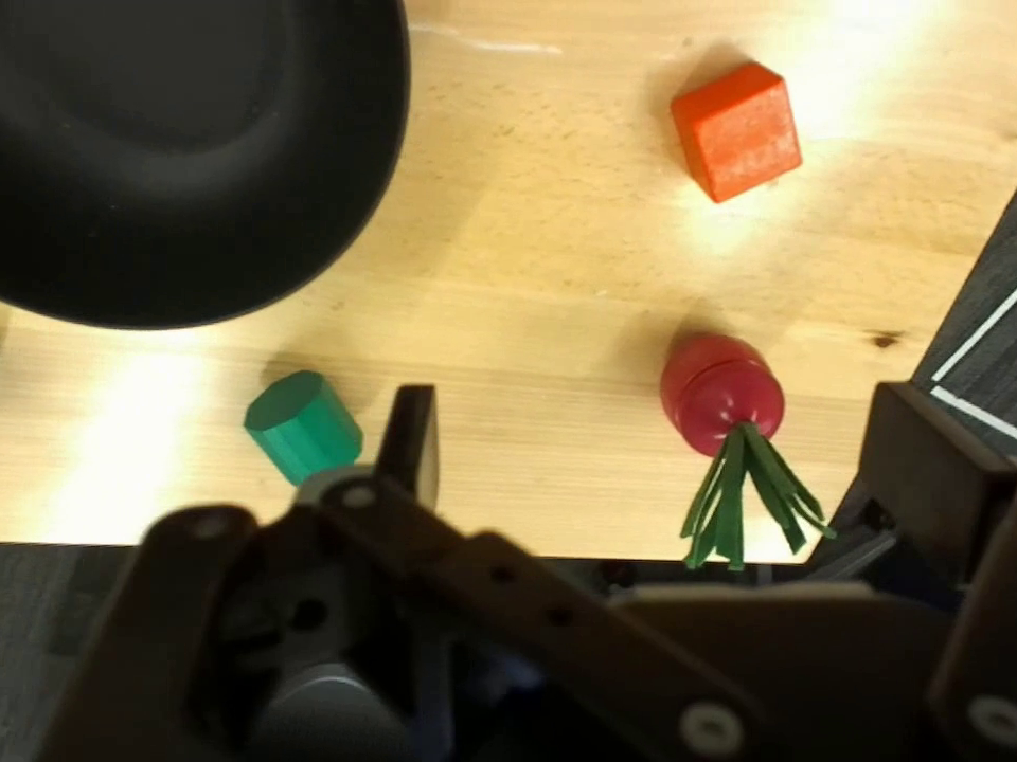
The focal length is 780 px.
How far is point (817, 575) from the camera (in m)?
1.65
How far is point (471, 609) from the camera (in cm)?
8.4
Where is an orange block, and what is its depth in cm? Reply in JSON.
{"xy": [732, 118], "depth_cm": 28.6}
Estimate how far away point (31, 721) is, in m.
1.73
